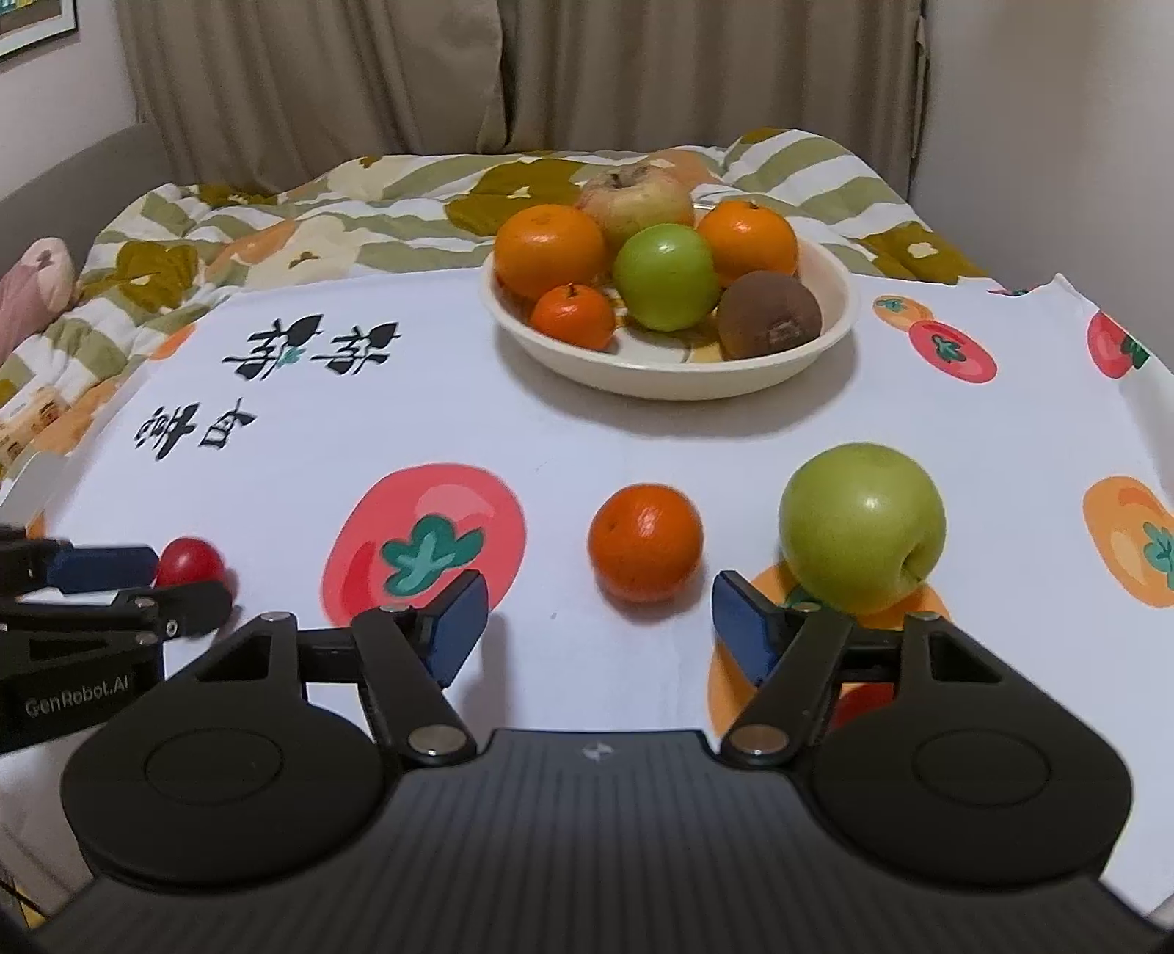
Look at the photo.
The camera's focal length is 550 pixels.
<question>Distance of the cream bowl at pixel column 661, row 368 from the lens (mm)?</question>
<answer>204 mm</answer>
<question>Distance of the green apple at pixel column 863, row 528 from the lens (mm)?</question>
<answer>139 mm</answer>
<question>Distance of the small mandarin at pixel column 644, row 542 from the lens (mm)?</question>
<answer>156 mm</answer>
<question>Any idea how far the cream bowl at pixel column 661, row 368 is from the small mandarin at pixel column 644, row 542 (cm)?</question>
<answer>7.6 cm</answer>
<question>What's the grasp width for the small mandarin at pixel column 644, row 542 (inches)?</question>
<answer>1.4 in</answer>
